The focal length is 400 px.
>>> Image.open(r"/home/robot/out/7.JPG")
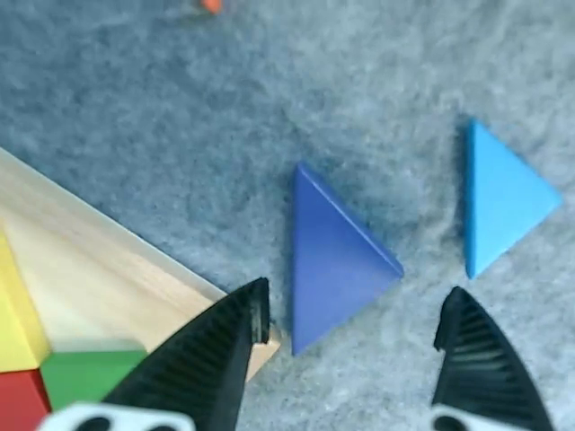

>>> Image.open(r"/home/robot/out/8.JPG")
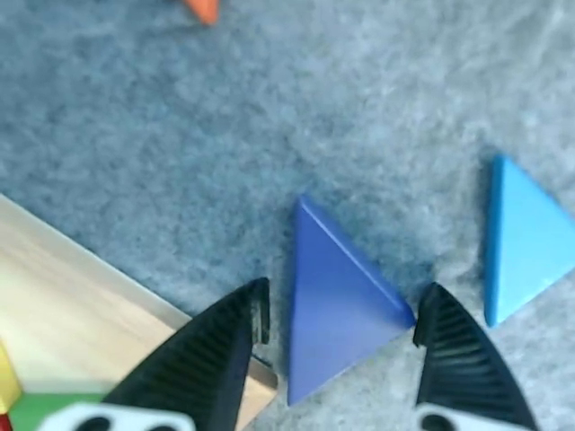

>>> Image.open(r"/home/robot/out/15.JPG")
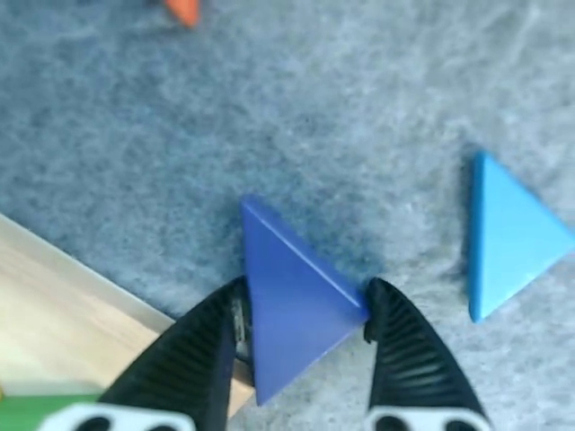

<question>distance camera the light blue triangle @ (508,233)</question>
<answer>It's about 10.4 cm away.</answer>
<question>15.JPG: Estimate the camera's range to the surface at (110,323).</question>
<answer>Depth: 11.5 cm.</answer>
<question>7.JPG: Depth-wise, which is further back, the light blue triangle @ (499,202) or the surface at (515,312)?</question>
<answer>That's the surface at (515,312).</answer>
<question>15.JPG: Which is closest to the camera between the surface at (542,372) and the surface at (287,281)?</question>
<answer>It's the surface at (287,281).</answer>
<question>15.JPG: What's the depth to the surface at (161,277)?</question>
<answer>That's 11.9 cm.</answer>
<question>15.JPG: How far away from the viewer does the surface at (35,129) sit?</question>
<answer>About 10.6 cm.</answer>
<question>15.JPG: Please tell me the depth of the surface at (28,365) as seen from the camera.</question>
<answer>Roughly 12.8 cm.</answer>
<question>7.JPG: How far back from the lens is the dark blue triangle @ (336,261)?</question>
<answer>About 12.4 cm from the camera.</answer>
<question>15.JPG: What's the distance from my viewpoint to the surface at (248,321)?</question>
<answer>Its depth is about 11.4 cm.</answer>
